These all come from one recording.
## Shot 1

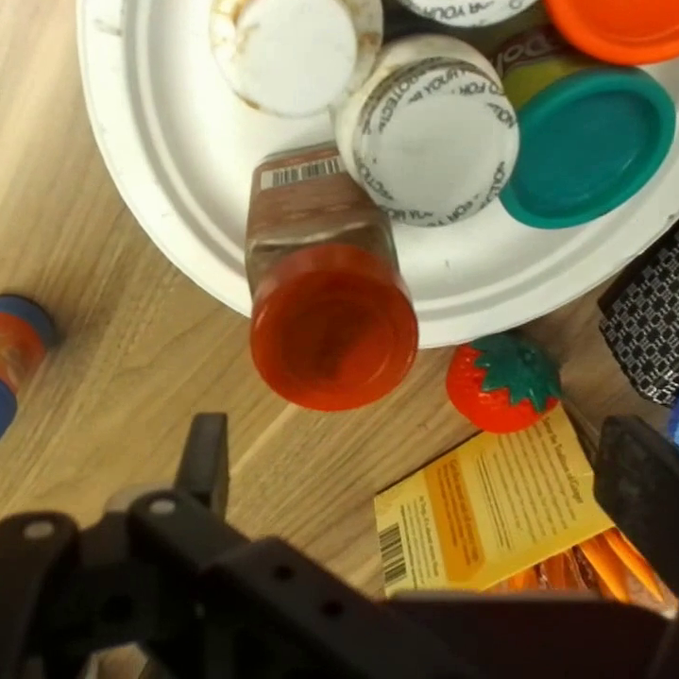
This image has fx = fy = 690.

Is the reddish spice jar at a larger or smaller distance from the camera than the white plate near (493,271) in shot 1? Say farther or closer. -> closer
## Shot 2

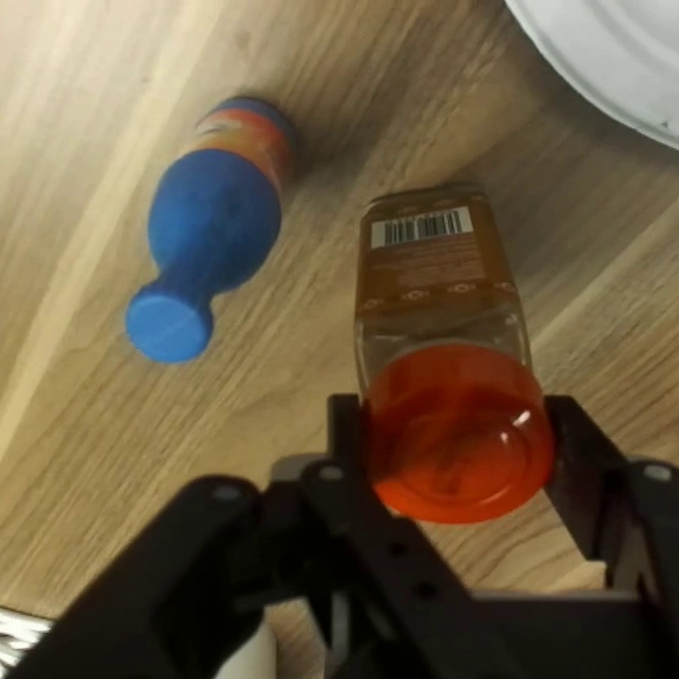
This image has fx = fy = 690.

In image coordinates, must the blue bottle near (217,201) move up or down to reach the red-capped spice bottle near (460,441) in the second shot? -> down
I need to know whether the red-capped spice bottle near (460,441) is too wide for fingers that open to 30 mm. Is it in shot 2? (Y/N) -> Y
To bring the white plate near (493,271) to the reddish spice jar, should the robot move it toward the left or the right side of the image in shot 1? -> left
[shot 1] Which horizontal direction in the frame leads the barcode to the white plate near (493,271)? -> right
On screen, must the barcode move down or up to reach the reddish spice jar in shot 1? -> down
